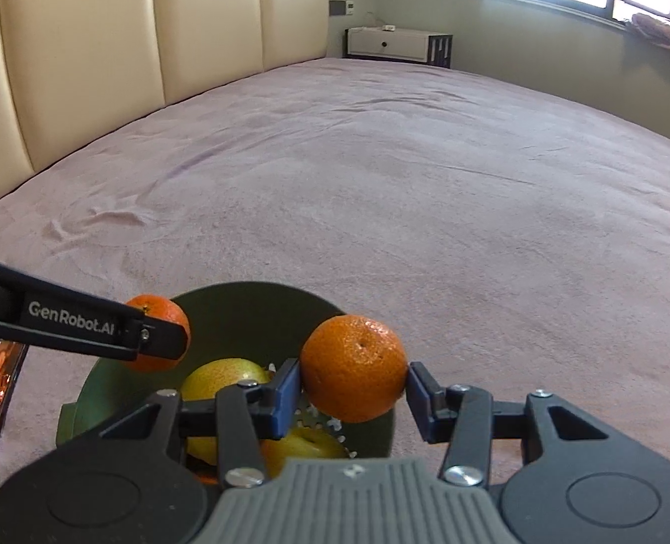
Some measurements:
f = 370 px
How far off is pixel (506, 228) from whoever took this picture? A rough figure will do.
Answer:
~43cm
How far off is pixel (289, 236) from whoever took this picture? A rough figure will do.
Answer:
~43cm
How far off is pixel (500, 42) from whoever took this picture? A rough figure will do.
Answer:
~166cm
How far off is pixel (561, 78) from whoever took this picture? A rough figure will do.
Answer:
~158cm
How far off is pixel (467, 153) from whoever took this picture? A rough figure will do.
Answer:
~62cm
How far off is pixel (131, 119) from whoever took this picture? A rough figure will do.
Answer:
~91cm
